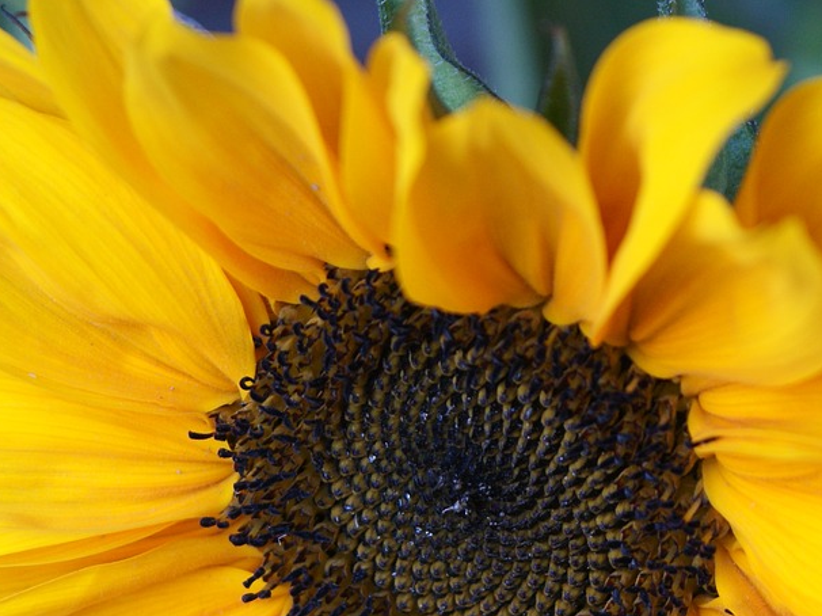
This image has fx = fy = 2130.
Of the dark brown disc florets at x=465, y=498 and the spot at pixel x=448, y=145, nearest the camera position is the spot at pixel x=448, y=145.
The photo places the spot at pixel x=517, y=326 at a depth of 218 mm.
A straight line from the spot at pixel x=517, y=326 to the dark brown disc florets at x=465, y=498 would be 25 mm long.
The spot at pixel x=537, y=487 and the spot at pixel x=297, y=548 sit about 28 mm from each other.
The camera depth at the spot at pixel x=297, y=548 is 237 mm.
In camera coordinates, the spot at pixel x=537, y=487 has a depth of 233 mm.
